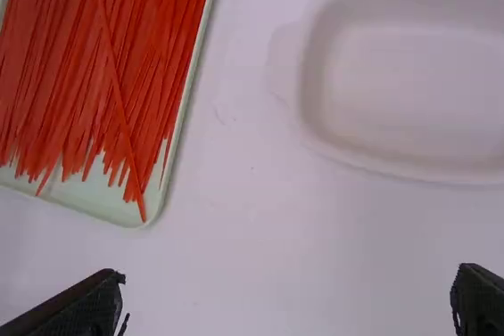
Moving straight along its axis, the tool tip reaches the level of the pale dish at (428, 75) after 21.6 centimetres.
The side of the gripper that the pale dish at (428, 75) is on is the right.
